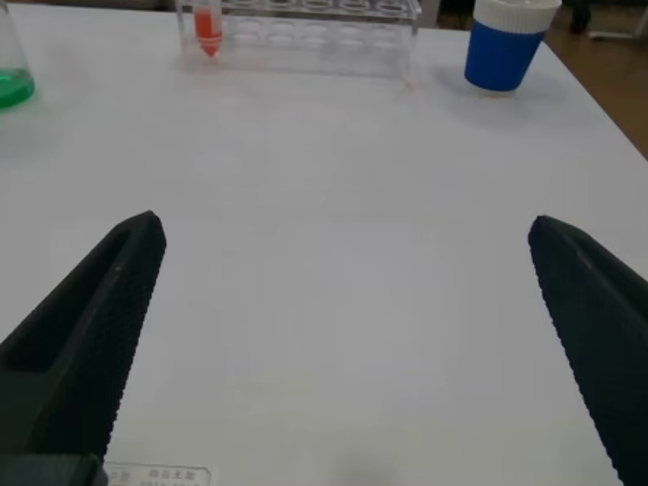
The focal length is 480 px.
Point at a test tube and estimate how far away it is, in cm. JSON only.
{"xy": [206, 10], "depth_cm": 46.1}
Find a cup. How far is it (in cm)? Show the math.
Location: (514, 6)
Opposite edges: (471, 32), (539, 42)
Span in the image = sqrt((539 - 471)^2 + (42 - 32)^2) = 69 px
True span ≈ 6.4 cm
Depth = focal length * true span / span in the image = 480 * 6.4 / 69 = 44.5 cm
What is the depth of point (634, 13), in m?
3.083
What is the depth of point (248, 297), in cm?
28.6
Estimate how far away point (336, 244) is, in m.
0.323
